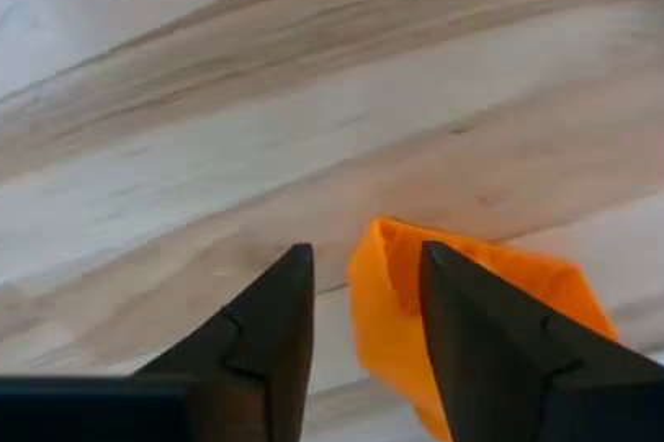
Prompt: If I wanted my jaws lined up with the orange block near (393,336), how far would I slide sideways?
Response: Roughly 0.006 meters to the right.

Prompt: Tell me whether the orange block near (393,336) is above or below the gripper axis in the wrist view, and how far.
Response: You need 0.021 meters down.

